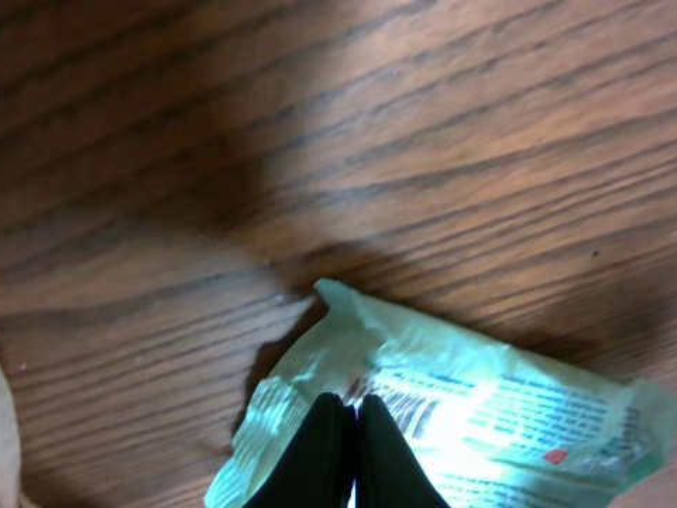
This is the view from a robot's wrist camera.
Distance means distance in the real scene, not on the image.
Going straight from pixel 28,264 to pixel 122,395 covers 4.1 centimetres.
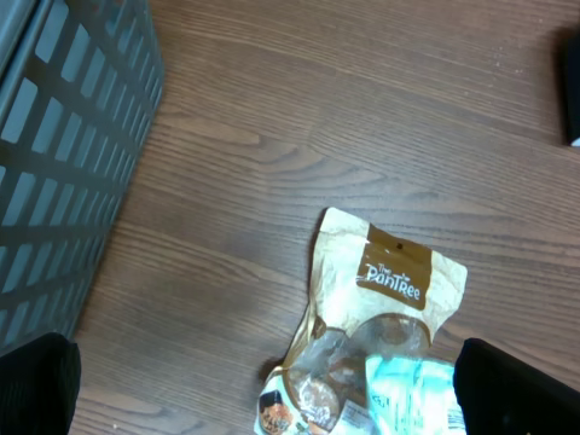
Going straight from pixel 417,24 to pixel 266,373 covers 38.6 centimetres.
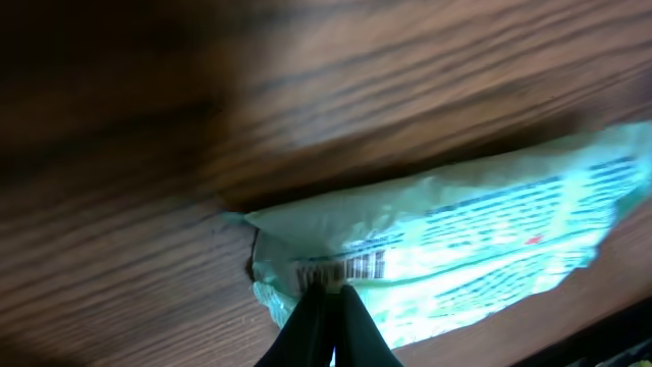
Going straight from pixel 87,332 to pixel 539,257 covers 14.3 centimetres.
